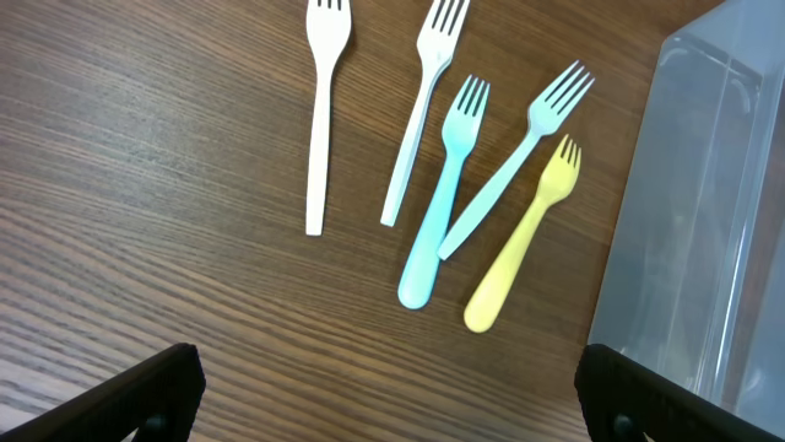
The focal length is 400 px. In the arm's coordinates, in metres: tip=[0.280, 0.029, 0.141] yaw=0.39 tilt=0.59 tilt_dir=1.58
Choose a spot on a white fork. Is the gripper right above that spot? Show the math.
White fork: at (328, 25)
Spot straight below the gripper: (329, 296)
Error right in the picture ≈ -0.007 m
Error up in the picture ≈ 0.167 m
Picture right, in the arm's axes = (cos(yaw), sin(yaw)) = (cos(0.39), sin(0.39)) = (0.925, 0.380)
Picture up, in the arm's axes = (-sin(yaw), cos(yaw)) = (-0.380, 0.925)
Move = error right × picture right + error up × picture up = -0.007 × (0.925, 0.380) + 0.167 × (-0.380, 0.925) = (-0.070, 0.152) m
New position = tip + move = (0.280, 0.029) + (-0.070, 0.152) = (0.210, 0.181) m
Length of the move = √((-0.070)² + 0.152²) = 0.167 m
Lined up (within 0.02 m)? 0.167 ≥ 0.02, so no
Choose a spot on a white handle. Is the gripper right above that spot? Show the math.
White handle: at (320, 129)
Spot straight below the gripper: (329, 296)
Error right in the picture ≈ -0.009 m
Error up in the picture ≈ 0.103 m
Picture right, in the arm's axes = (cos(yaw), sin(yaw)) = (cos(0.39), sin(0.39)) = (0.925, 0.380)
Picture up, in the arm's axes = (-sin(yaw), cos(yaw)) = (-0.380, 0.925)
Move = error right × picture right + error up × picture up = -0.009 × (0.925, 0.380) + 0.103 × (-0.380, 0.925) = (-0.047, 0.092) m
New position = tip + move = (0.280, 0.029) + (-0.047, 0.092) = (0.233, 0.121) m
Length of the move = √((-0.047)² + 0.092²) = 0.103 m
Lined up (within 0.02 m)? 0.103 ≥ 0.02, so no
